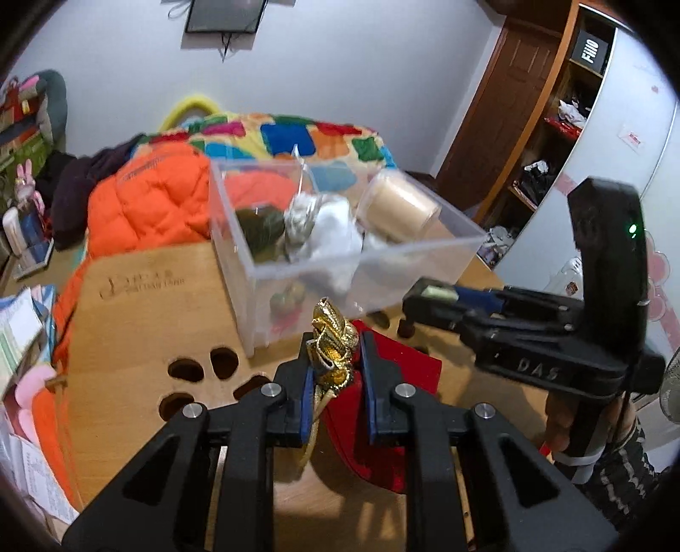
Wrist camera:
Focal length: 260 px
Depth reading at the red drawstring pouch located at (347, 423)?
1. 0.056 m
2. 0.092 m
2
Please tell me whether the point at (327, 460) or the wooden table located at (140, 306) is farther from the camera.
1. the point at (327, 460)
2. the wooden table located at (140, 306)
2
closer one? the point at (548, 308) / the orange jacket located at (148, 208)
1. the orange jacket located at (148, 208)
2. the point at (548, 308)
2
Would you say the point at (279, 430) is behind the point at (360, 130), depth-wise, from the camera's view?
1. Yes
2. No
2
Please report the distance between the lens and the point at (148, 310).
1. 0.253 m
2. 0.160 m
2
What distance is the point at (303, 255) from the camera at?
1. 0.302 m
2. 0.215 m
2
